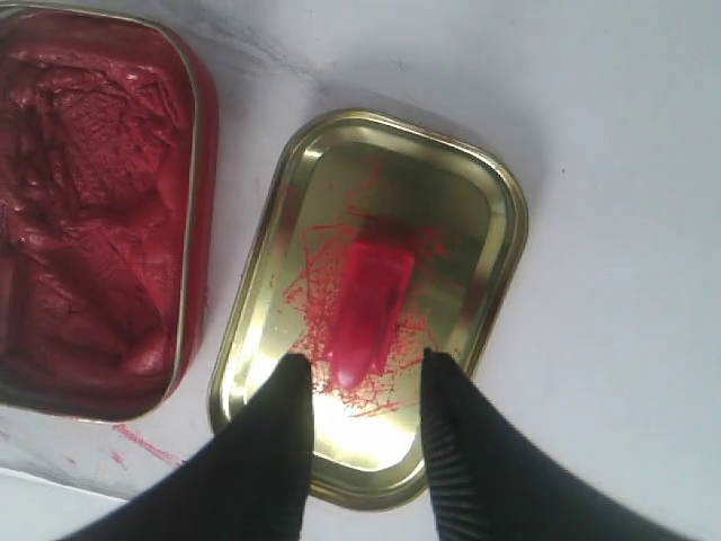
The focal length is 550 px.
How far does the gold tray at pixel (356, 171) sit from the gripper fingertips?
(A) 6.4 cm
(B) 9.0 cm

B

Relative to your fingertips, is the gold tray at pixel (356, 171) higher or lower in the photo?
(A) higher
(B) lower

A

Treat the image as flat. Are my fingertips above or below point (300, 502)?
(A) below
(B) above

B

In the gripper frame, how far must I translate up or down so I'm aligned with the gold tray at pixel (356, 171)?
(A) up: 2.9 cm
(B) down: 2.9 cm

A

